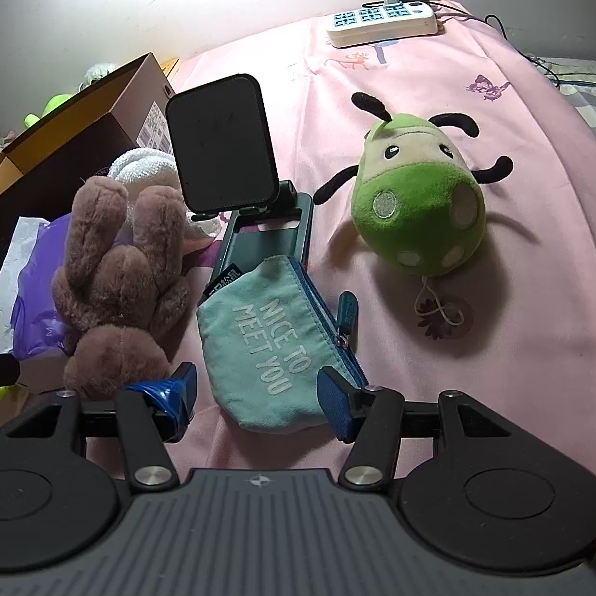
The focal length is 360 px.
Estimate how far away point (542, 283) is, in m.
0.17
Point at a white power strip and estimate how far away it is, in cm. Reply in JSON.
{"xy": [382, 21], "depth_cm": 39.4}
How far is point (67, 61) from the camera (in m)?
0.65
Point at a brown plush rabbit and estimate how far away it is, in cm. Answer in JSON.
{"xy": [123, 278], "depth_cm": 21.7}
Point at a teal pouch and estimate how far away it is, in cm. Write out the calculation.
Position in the image: (272, 346)
Endpoints: (213, 394), (332, 316)
Size in the image = √((332 - 213)² + (394 - 316)²) = 142 px
Real size ≈ 8.3 cm
Distance = focal length × real size / size in the image = 360 × 8.3 / 142 = 21.0 cm
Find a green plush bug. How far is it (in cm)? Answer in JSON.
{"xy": [416, 201], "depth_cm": 16.4}
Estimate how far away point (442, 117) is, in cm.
21.4
